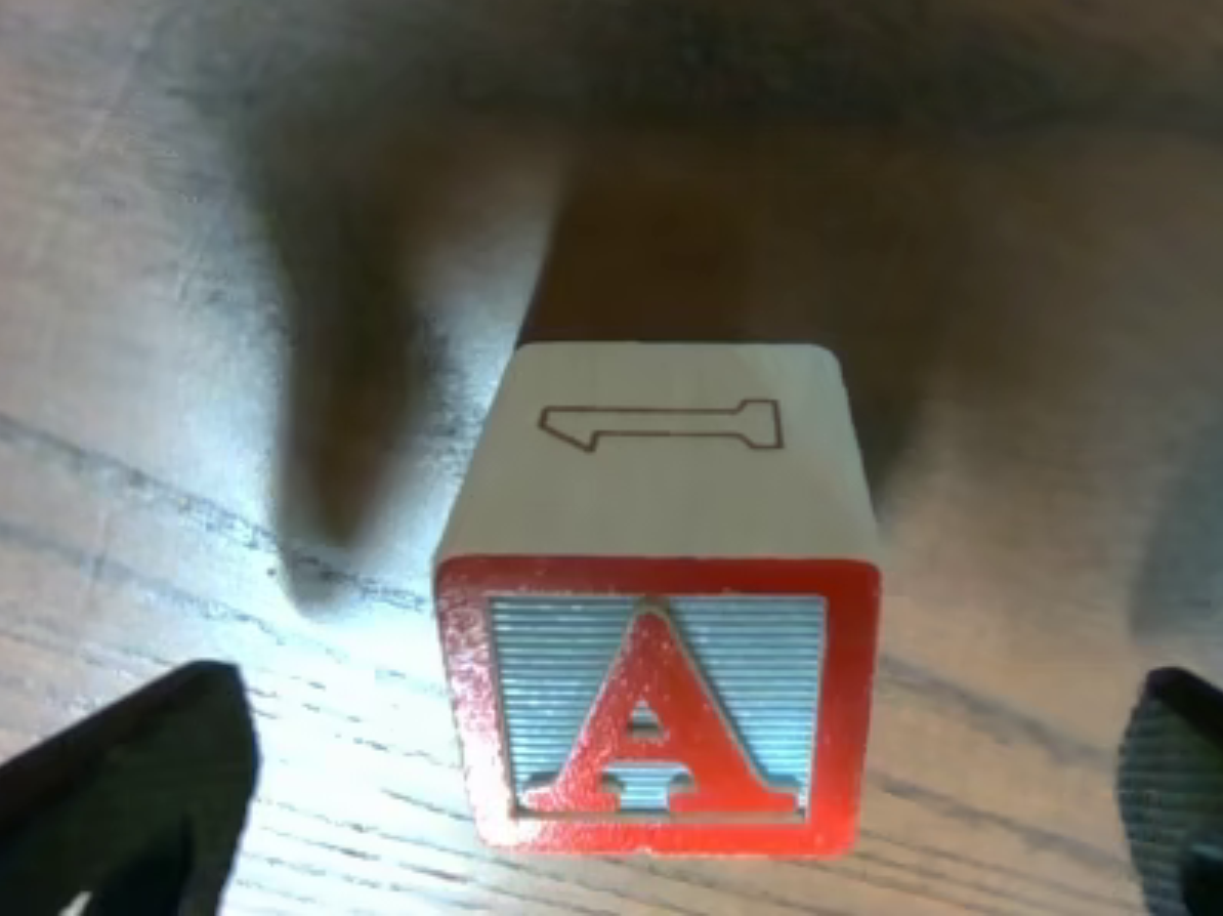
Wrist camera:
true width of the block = 2.9 cm
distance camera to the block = 6.4 cm
